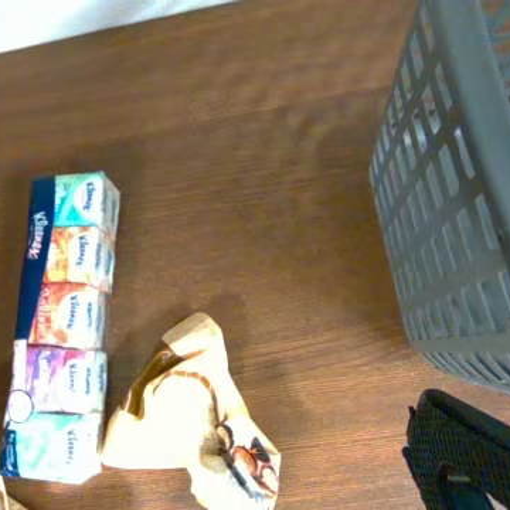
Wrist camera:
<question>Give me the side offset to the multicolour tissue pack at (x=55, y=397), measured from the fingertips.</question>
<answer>Roughly 11 cm left.</answer>
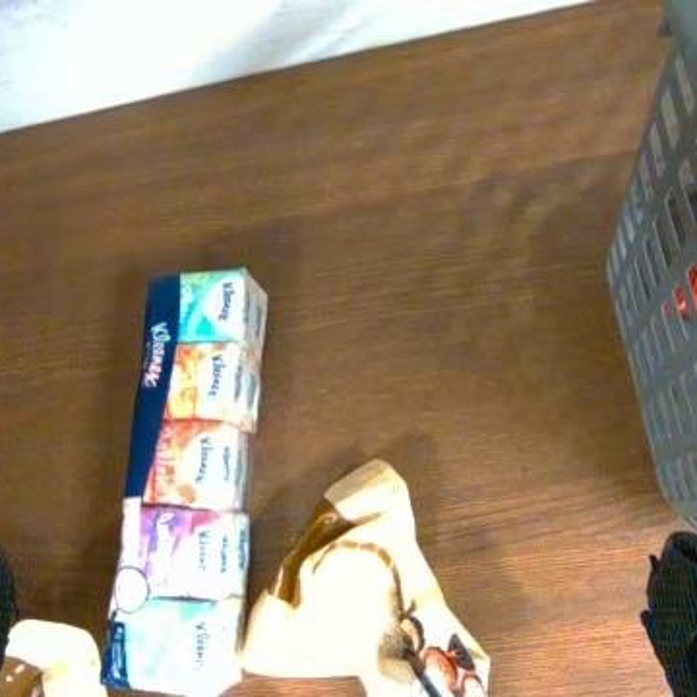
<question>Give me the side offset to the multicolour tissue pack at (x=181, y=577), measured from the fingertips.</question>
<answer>Roughly 10 cm left.</answer>
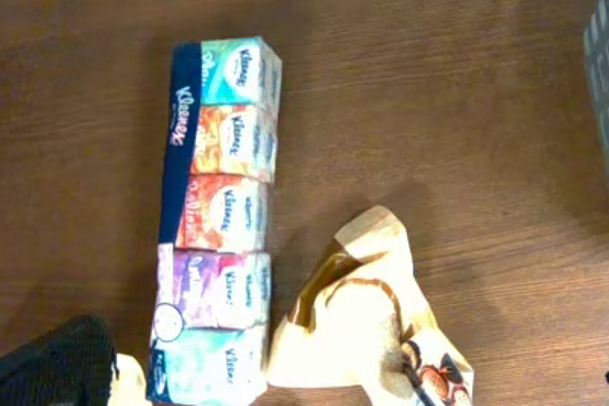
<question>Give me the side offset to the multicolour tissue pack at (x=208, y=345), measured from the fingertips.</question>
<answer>Roughly 12 cm left.</answer>
